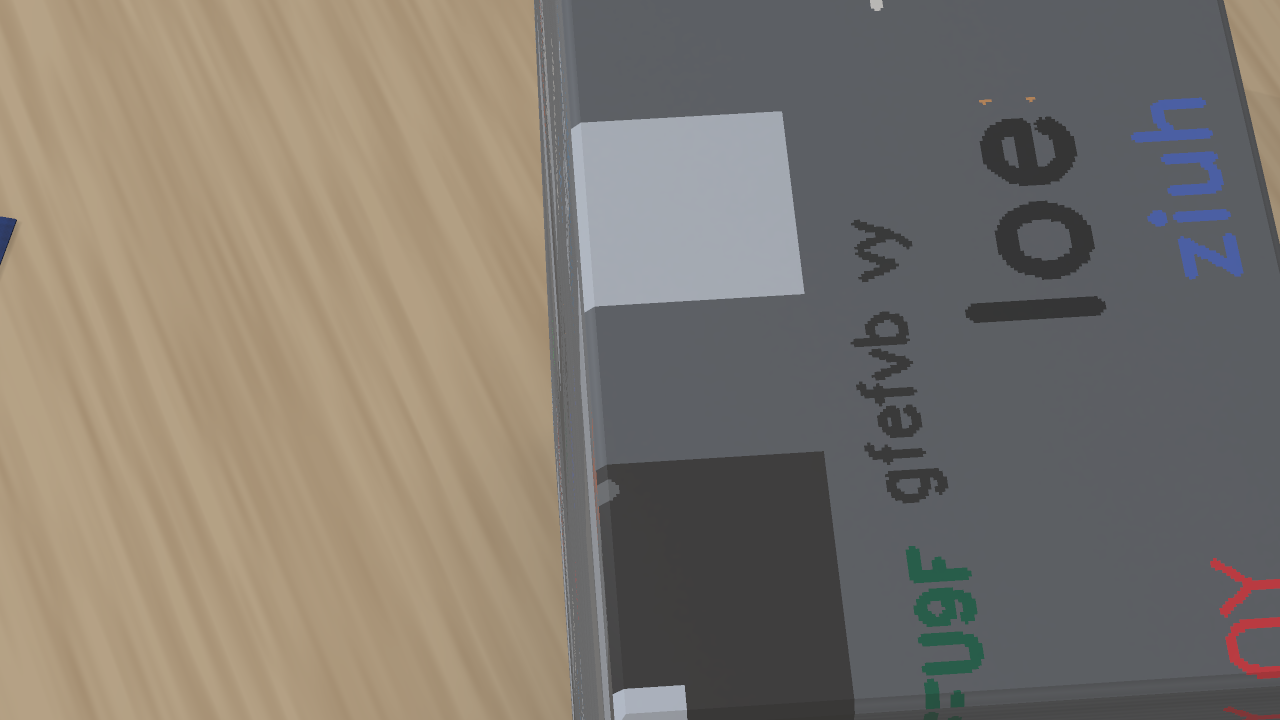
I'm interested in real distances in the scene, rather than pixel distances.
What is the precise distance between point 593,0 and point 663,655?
5.9 centimetres

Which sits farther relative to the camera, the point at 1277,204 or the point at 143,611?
the point at 1277,204

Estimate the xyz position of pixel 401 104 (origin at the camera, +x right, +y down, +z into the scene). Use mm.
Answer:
(-51, -55, 594)

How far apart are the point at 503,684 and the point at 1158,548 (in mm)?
332

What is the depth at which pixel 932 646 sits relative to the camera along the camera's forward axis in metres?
0.197

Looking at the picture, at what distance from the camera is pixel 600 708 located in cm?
24.3

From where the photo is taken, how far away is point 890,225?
21.5 cm

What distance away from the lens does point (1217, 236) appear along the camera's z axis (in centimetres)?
21.5

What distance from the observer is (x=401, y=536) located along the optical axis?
1.771 feet

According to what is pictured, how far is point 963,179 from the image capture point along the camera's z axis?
0.217 metres

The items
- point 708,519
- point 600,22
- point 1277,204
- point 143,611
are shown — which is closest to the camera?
point 708,519

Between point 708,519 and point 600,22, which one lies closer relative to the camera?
point 708,519

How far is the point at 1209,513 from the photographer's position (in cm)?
20.2

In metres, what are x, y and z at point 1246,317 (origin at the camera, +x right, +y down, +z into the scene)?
(0.046, -0.003, 0.211)

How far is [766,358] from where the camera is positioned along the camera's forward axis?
20.9 centimetres

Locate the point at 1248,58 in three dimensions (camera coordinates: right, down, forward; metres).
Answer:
(0.132, -0.065, 0.601)

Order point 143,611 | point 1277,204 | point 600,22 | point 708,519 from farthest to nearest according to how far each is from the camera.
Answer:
point 1277,204
point 143,611
point 600,22
point 708,519

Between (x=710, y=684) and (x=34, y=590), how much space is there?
360mm

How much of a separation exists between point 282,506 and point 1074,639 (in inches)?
14.20

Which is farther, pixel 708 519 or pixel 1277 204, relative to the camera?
pixel 1277 204

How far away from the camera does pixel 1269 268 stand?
0.699 ft
